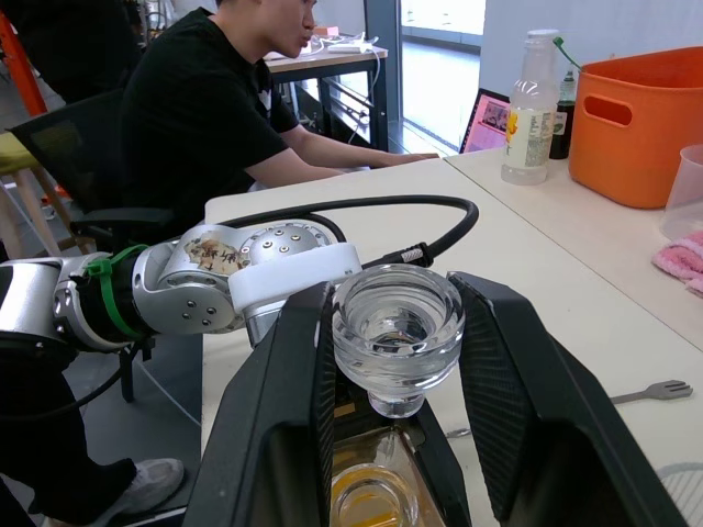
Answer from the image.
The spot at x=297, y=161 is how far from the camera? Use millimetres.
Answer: 877
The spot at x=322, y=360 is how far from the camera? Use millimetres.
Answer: 67
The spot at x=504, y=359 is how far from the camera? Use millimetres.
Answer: 67
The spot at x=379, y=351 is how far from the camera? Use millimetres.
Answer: 88
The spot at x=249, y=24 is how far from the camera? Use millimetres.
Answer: 874
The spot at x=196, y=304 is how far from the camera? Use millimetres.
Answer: 244
